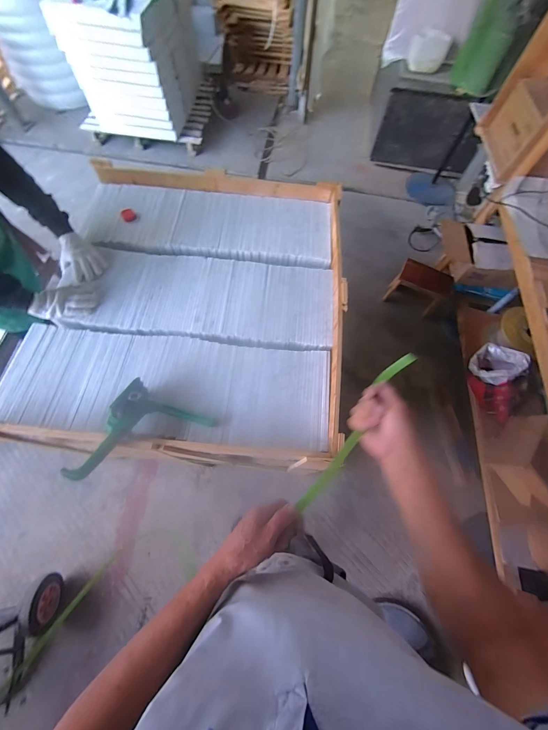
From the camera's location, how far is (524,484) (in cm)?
122.0

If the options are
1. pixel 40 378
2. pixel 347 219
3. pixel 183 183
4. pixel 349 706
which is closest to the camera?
pixel 349 706

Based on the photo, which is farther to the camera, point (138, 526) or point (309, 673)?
point (138, 526)

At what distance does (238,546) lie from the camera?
14.71 inches

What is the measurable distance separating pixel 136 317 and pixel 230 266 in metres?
0.366

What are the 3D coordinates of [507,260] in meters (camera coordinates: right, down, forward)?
(1.214, -0.543, 1.437)

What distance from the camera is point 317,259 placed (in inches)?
41.04

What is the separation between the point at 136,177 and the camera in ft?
3.743

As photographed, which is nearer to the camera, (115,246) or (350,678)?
(350,678)

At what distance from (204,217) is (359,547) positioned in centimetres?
161.5

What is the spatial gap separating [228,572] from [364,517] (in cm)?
118.1

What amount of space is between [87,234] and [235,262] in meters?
0.568

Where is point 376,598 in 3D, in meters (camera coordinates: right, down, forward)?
(0.452, 1.028, 1.215)

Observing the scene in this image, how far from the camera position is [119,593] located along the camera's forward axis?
49.58 inches

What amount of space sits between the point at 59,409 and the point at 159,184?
979 mm

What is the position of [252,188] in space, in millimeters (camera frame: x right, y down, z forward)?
(-88, -735, 1150)

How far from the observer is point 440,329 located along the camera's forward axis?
1.718 meters

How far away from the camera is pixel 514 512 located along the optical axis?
1.244m

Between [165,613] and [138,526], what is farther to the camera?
[138,526]

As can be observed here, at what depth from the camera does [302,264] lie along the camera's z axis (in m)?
1.064

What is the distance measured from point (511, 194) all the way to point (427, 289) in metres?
0.587

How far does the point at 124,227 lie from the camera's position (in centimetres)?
107.1

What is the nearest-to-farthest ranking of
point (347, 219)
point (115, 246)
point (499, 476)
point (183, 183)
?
point (115, 246)
point (183, 183)
point (499, 476)
point (347, 219)
